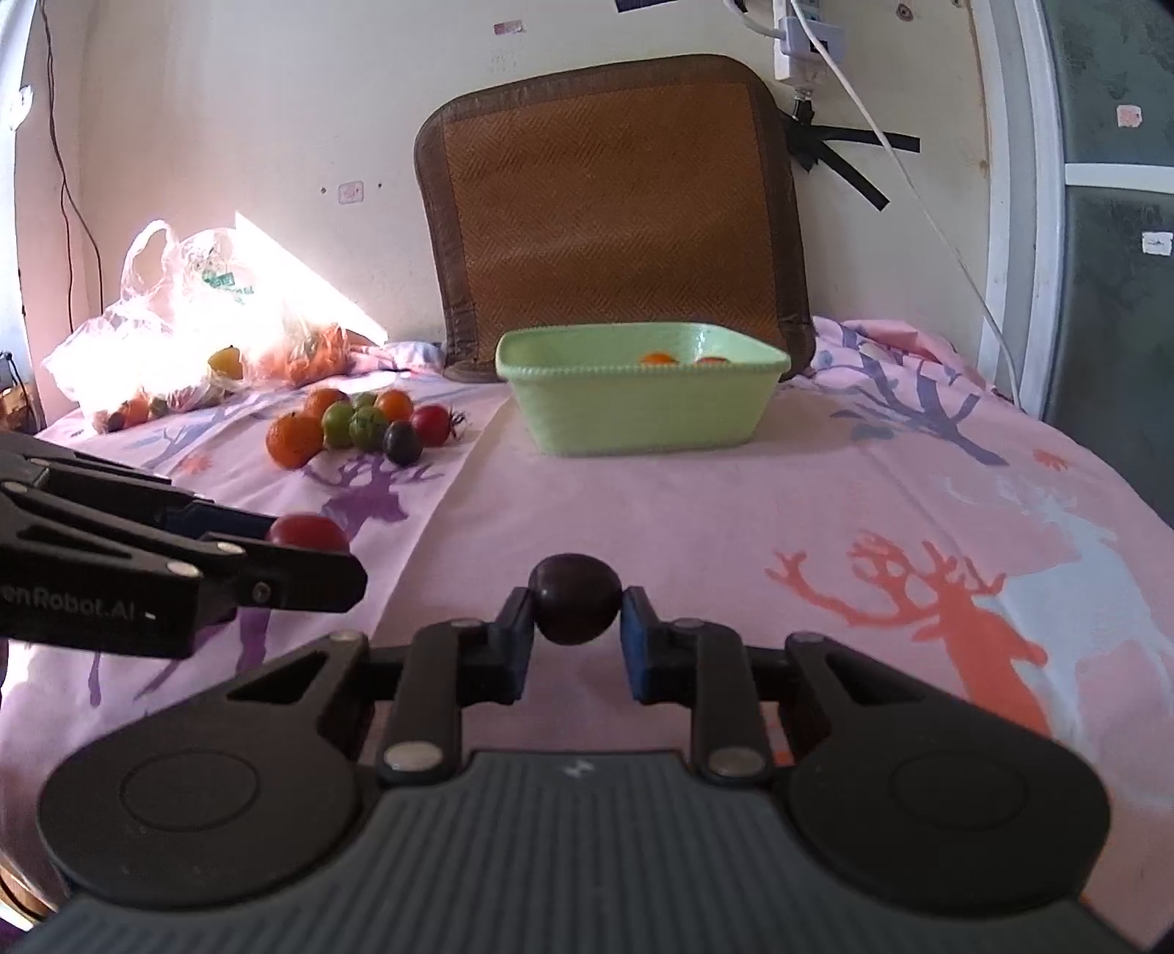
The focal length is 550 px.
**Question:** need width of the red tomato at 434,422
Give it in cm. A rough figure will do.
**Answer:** Around 3 cm, I'd say.

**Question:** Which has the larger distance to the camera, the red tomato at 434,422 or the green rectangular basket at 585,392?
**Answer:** The red tomato is the more distant one.

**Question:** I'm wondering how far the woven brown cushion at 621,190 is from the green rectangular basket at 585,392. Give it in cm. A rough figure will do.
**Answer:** It's about 32 cm.

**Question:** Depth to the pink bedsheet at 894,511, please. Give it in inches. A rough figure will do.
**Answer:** Around 9 in.

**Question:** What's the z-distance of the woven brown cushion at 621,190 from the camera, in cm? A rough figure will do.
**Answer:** 49 cm or so.

